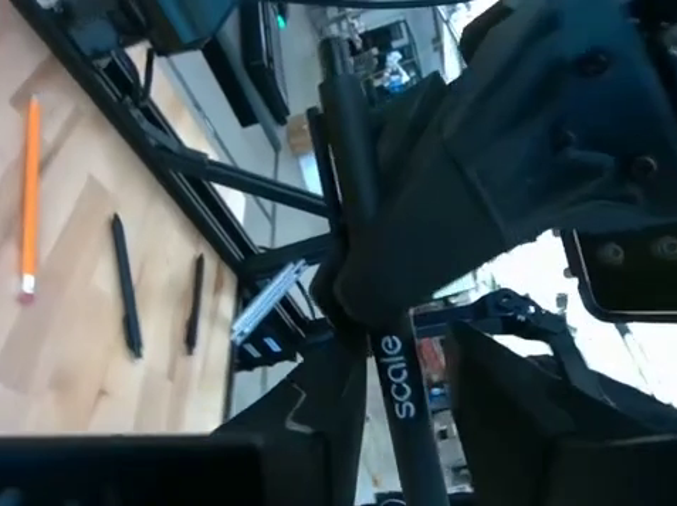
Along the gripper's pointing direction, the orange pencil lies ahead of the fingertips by eleven inches.
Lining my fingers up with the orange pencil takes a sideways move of eleven inches left.
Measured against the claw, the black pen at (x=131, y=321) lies left.
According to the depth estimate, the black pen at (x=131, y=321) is seventeen inches from the camera.
